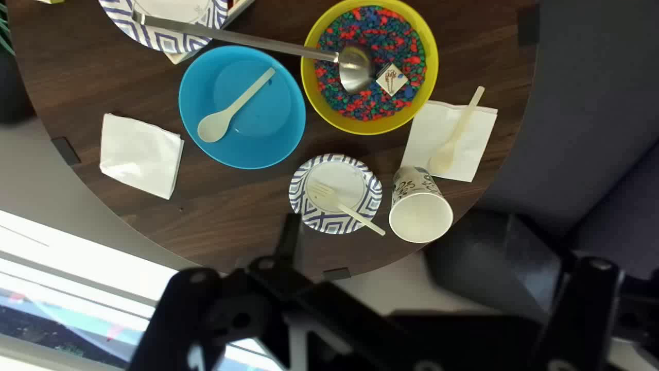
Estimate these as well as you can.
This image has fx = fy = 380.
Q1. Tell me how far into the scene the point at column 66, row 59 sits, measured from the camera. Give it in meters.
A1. Around 0.567 m

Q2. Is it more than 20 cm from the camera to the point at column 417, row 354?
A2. No

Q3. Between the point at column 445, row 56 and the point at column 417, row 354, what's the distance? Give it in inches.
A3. Around 21.0 in

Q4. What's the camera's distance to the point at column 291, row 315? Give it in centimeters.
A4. Around 9.5 cm

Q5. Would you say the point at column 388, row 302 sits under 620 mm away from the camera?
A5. No

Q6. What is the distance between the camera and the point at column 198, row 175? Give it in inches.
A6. Around 25.8 in

